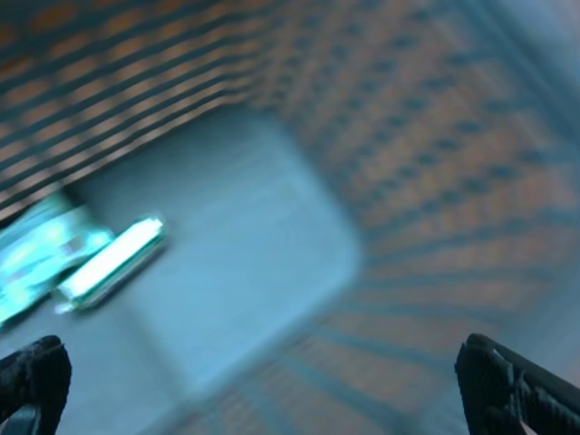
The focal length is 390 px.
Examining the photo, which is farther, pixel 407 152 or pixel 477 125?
pixel 407 152

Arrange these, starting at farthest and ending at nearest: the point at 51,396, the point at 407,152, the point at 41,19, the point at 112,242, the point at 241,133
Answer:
1. the point at 241,133
2. the point at 112,242
3. the point at 407,152
4. the point at 41,19
5. the point at 51,396

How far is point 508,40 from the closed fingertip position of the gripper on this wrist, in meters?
0.204

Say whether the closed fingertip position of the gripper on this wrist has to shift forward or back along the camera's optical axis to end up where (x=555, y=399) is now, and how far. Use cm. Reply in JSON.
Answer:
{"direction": "back", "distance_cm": 2.7}

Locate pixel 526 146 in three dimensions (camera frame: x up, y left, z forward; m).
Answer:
(0.041, -0.136, 0.234)

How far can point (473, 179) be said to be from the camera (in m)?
0.274

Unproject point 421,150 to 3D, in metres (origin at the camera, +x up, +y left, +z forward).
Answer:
(0.050, -0.096, 0.296)

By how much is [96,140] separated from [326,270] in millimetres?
246

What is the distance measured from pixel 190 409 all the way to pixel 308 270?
16.7 centimetres

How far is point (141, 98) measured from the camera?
1.062ft

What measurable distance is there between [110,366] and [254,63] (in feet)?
1.005

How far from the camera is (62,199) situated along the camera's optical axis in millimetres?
341

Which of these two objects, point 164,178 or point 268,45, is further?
point 164,178

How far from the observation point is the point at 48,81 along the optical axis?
25.0 cm

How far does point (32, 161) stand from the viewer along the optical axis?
296 mm

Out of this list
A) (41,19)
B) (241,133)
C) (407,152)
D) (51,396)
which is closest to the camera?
(51,396)

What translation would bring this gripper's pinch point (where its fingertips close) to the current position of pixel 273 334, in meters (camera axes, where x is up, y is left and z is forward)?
(-0.076, 0.009, 0.275)

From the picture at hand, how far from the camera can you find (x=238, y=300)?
1.216 feet

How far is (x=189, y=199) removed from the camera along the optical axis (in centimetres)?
38.6

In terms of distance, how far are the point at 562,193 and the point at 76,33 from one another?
307 millimetres

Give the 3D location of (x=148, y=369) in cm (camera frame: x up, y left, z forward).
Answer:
(-13.4, 12.6, 33.7)

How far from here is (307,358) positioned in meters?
0.369

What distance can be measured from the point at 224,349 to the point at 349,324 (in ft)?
0.398

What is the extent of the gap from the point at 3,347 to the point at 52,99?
8.41 inches

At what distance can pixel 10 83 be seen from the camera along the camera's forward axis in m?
0.233

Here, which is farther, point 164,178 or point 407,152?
point 164,178

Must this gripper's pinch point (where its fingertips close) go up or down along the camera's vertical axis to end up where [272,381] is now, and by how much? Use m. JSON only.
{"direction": "down", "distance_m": 0.117}
